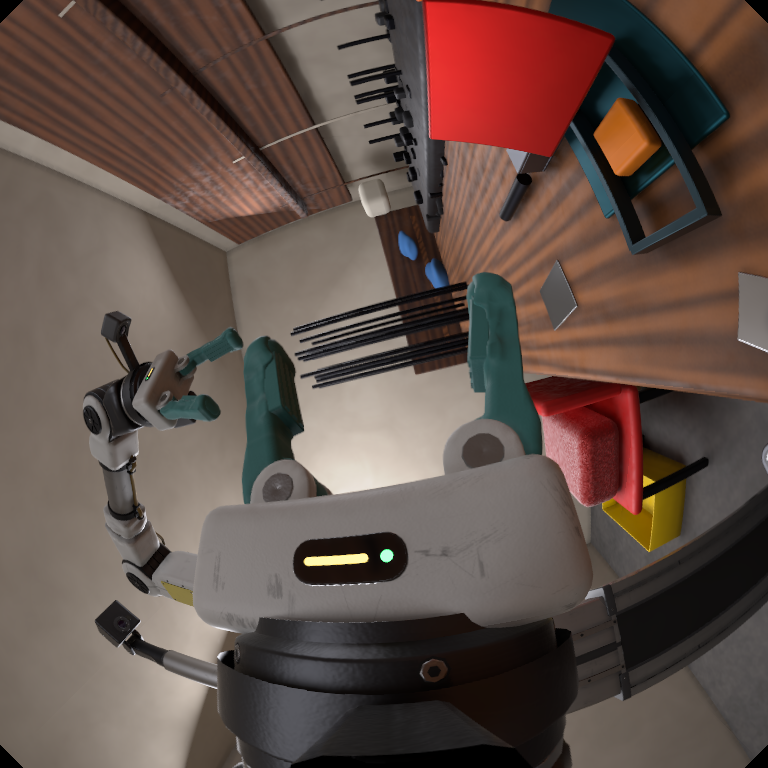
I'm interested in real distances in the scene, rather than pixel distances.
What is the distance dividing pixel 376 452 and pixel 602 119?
231.8cm

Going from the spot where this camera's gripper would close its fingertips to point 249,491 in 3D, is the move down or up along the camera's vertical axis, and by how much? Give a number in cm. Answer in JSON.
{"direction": "down", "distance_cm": 5.2}

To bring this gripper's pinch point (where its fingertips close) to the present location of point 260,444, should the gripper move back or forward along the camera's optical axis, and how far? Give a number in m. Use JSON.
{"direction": "back", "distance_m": 0.033}

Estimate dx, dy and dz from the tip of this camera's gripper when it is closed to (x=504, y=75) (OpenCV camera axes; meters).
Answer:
(0.096, -0.211, 0.026)

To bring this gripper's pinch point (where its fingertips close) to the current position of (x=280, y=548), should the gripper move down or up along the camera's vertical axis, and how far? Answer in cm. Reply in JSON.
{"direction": "down", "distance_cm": 5.1}

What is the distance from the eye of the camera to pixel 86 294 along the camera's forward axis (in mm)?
1013

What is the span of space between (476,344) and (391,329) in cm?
114.4

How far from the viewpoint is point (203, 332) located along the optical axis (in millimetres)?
1979

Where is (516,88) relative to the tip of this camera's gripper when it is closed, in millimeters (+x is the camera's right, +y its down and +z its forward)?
(109, -211, 37)

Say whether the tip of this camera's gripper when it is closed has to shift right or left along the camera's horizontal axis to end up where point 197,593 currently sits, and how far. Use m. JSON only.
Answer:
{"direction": "left", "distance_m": 0.032}

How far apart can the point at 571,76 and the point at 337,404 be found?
232.2 centimetres

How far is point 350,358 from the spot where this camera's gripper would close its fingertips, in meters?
2.23

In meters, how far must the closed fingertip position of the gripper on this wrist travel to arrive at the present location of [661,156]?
0.27

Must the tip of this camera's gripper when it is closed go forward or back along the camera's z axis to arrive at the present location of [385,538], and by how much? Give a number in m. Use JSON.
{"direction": "back", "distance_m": 0.077}

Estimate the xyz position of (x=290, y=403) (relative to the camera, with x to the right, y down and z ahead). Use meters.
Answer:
(-0.031, 0.007, 0.103)

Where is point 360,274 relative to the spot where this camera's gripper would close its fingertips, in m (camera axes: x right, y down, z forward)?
(-0.172, -0.796, 2.156)

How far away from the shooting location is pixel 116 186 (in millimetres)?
1083

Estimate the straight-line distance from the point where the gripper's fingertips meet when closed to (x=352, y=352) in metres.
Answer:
2.22

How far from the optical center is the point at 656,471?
1049 millimetres

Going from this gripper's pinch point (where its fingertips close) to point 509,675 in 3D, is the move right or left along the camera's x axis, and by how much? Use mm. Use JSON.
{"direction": "right", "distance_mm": 19}
